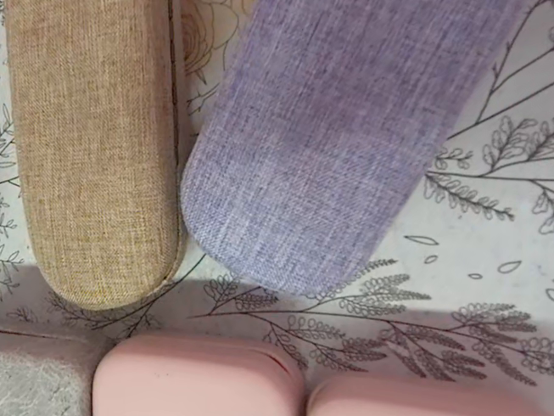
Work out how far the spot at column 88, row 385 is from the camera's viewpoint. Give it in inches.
The camera is 7.4 inches from the spot at column 88, row 385.
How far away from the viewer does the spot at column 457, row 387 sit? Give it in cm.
Its depth is about 18.8 centimeters.
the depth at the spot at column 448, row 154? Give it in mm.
It's about 201 millimeters away.
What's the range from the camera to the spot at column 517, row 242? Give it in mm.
Around 199 millimeters.
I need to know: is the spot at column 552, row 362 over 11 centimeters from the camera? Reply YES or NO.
YES
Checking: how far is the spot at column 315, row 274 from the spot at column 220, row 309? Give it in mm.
My estimate is 48 millimeters.
